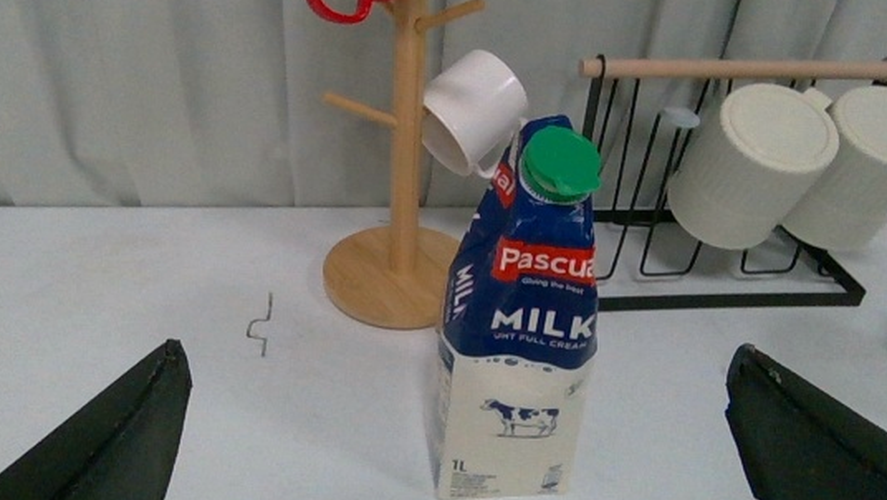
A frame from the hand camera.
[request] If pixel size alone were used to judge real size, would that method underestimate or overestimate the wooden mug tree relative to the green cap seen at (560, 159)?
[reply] underestimate
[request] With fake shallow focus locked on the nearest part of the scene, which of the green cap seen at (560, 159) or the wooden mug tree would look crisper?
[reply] the green cap
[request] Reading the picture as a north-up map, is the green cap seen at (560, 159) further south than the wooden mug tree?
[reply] no
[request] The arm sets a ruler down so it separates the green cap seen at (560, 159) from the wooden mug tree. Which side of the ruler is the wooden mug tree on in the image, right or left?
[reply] left
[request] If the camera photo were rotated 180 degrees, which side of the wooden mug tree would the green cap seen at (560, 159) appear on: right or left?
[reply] left
